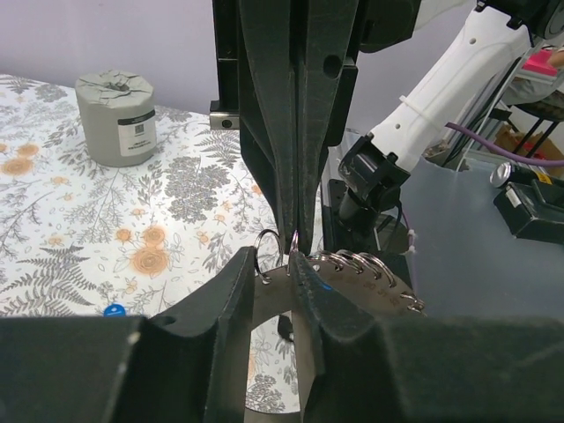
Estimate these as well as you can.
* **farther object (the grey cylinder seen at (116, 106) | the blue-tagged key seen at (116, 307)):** the grey cylinder
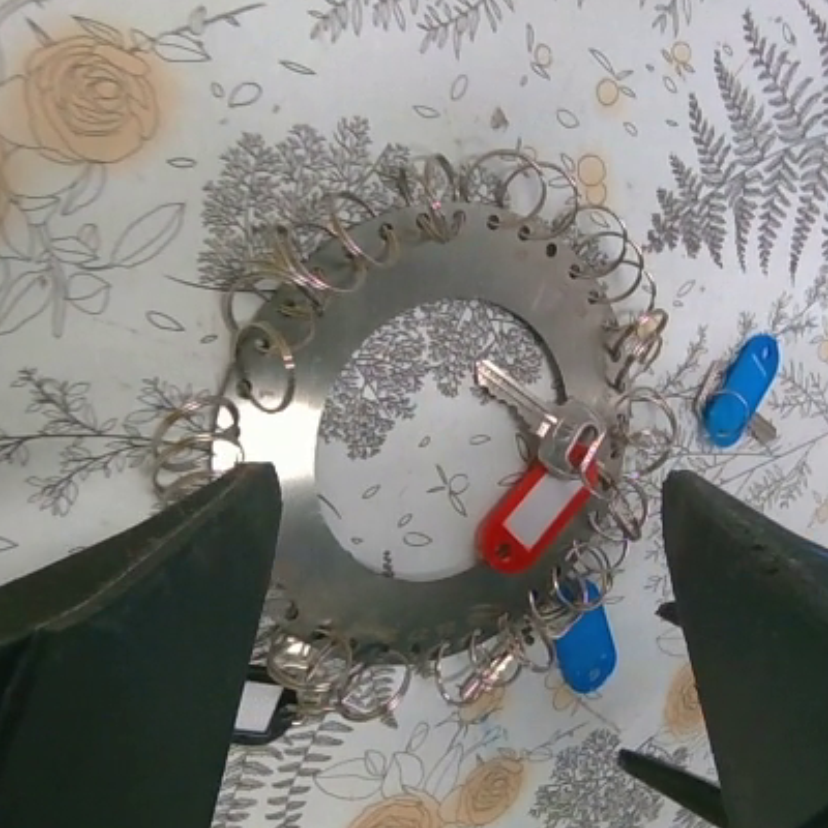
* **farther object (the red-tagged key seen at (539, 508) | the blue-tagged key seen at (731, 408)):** the blue-tagged key
